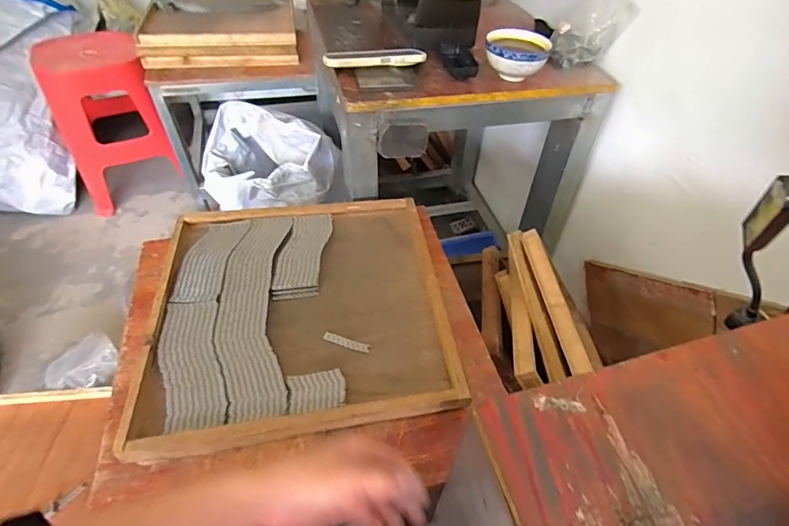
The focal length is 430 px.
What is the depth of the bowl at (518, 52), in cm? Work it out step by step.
Edges: (485, 46), (552, 46)
Actual size ~ 11.7 cm
Size in pixels = 552 - 485 = 67 px
Distance = focal length * actual size / size in pixels = 430 * 11.7 / 67 = 75.1 cm
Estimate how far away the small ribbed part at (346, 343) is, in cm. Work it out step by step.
Edges: (323, 335), (370, 350)
Actual size ~ 6.8 cm
Size in pixels = sqrt((370 - 323)**2 + (350 - 335)**2) = 49 px
Distance = focal length * actual size / size in pixels = 430 * 6.8 / 49 = 59.7 cm
